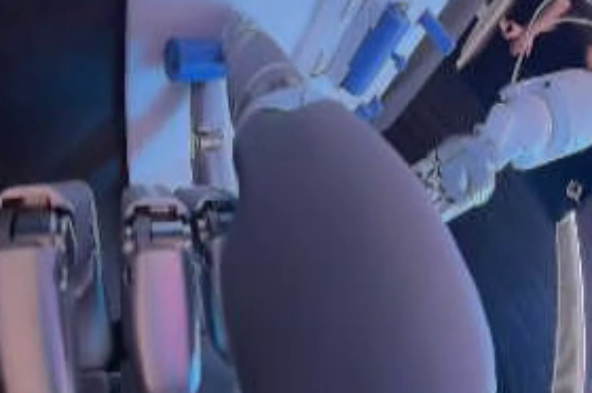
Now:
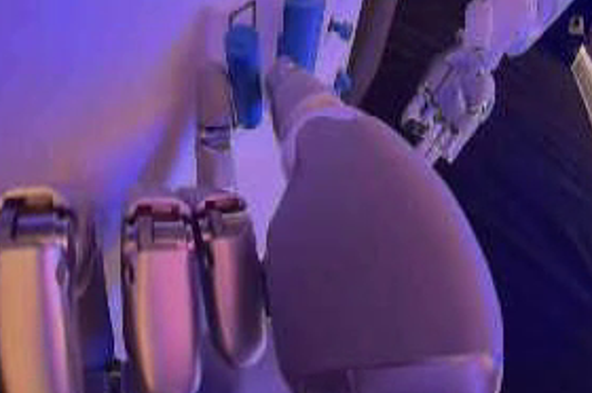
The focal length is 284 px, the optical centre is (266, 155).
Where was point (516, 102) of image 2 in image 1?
[497, 226]
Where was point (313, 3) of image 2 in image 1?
[404, 18]
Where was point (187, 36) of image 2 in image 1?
out of view
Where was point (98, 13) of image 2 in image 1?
out of view
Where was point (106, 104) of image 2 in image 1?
out of view
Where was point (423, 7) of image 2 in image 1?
[445, 98]
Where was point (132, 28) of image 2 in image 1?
out of view
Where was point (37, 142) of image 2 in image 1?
out of view
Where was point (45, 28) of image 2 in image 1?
out of view
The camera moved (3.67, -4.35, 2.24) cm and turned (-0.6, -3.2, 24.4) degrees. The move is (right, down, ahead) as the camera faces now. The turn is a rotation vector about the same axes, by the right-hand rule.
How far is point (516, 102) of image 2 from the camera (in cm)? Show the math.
Same point in image 1: (497, 226)
Lens distortion: too large to triangulate
Depth by eye ≈ 128.7 cm
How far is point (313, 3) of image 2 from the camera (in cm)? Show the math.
Same point in image 1: (404, 18)
Lens distortion: too large to triangulate
Depth by eye ≈ 14.0 cm
